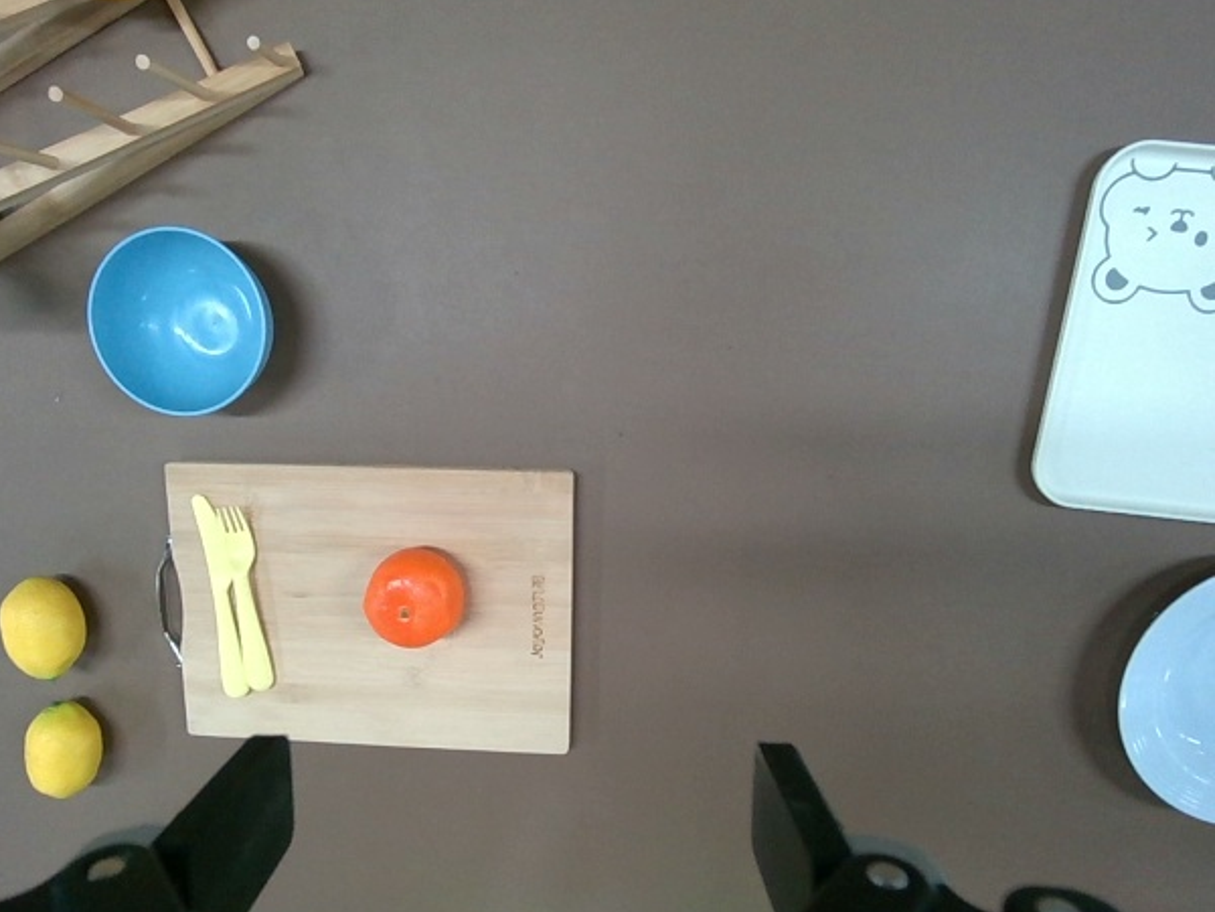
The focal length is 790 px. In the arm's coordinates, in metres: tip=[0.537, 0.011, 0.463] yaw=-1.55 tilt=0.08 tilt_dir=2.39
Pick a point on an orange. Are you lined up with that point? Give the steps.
Orange: pixel (416, 592)
Going straight down, the gripper lands at: (594, 481)
Offset right in the image ≈ -0.130 m
Offset up in the image ≈ -0.073 m
Image right, in the arm's axes = (cos(yaw), sin(yaw)) = (cos(-1.55), sin(-1.55)) = (0.021, -1.000)
Image up, in the arm's axes = (-sin(yaw), cos(yaw)) = (1.000, 0.021)
Move = offset right * image right + offset up * image up = -0.130 * (0.021, -1.000) + (-0.073) * (1.000, 0.021) = (-0.076, 0.128) m
Goal = tip + move = (0.537, 0.011) + (-0.076, 0.128) = (0.461, 0.139) m
Distance to move = sqrt((-0.076)^2 + 0.128^2) = 0.149 m
Lined up (within 0.02 m)? 0.149 >= 0.02, so no
